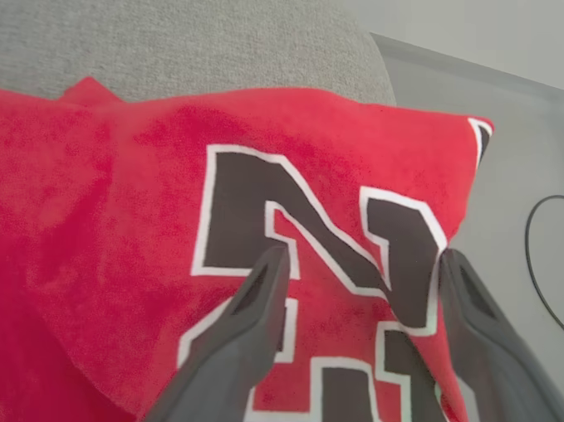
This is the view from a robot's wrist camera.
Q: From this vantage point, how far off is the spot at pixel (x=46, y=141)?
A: 17.9 cm or so.
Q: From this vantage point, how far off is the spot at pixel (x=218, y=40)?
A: 27.2 cm or so.
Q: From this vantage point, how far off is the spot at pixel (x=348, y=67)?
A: 31.7 cm or so.
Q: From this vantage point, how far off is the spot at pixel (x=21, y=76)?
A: 21.5 cm or so.
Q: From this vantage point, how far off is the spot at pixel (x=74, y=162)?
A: 17.8 cm or so.
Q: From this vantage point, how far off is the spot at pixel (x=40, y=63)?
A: 22.0 cm or so.
